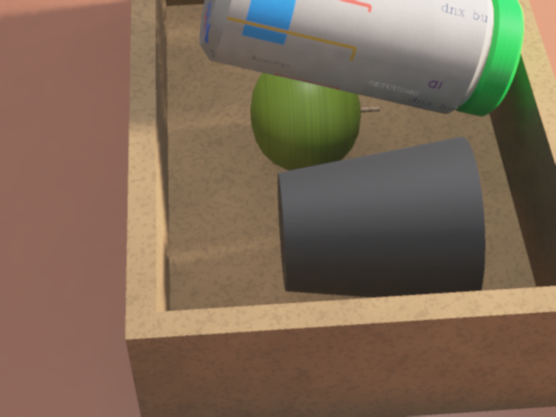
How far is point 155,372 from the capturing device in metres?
0.46

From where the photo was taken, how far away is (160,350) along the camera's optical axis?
452 mm

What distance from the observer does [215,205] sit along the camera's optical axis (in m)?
0.58

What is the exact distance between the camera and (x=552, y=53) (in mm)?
659

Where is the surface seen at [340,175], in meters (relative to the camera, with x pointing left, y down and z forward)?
(-0.028, -0.014, 0.503)

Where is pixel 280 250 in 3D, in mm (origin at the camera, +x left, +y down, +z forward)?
(-1, 21, 564)

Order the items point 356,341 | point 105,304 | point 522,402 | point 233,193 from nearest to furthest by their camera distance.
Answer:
point 356,341, point 522,402, point 105,304, point 233,193

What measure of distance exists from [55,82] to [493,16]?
0.845 ft

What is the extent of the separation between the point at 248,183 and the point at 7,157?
0.431 ft

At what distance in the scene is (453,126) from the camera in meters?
0.62

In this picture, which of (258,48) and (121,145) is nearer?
(258,48)

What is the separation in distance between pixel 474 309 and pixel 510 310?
0.046 ft

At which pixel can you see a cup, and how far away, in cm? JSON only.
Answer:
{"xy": [385, 223], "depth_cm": 49.0}

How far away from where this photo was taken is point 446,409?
0.50 m

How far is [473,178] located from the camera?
0.49 meters

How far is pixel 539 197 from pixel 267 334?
0.16m

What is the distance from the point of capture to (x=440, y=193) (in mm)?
490

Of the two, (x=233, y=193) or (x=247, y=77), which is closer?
(x=233, y=193)
